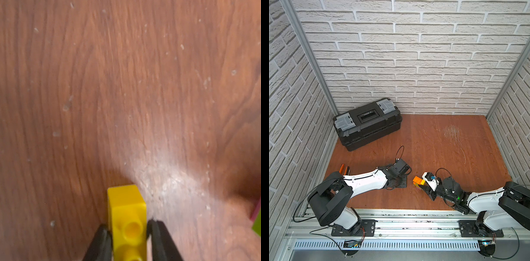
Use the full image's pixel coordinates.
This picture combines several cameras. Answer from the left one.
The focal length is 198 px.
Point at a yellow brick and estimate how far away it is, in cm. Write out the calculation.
Pixel: (128, 216)
Edge pixels: (111, 231), (146, 231)
Span in the image = 146 - 111 = 35 px
True span ≈ 1.5 cm
Distance = focal length × true span / span in the image = 198 × 1.5 / 35 = 8.5 cm
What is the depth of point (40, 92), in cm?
9.0
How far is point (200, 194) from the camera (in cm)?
11.6
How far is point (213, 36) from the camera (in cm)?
10.7
